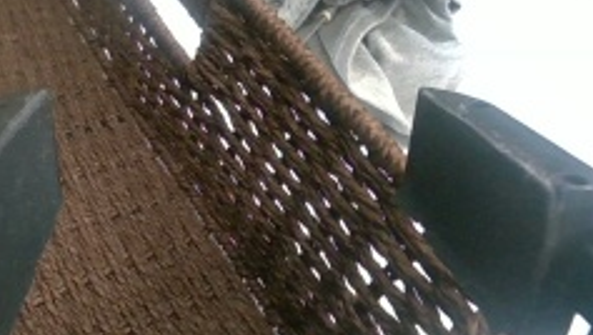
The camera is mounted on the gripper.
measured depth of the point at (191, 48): 23.6cm
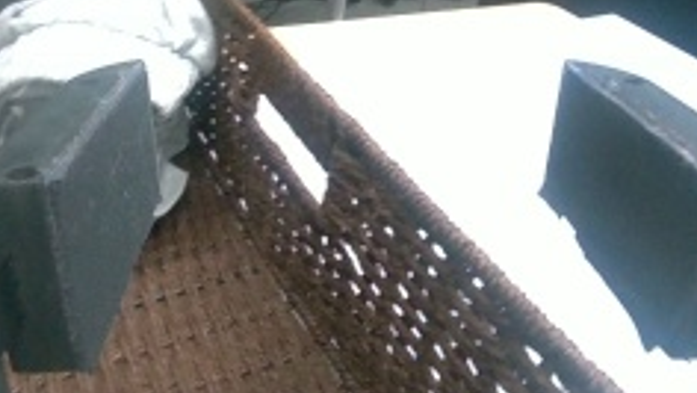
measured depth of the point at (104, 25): 31.3cm
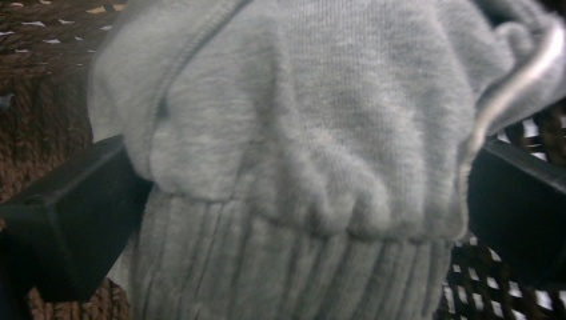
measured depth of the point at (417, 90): 7.1cm
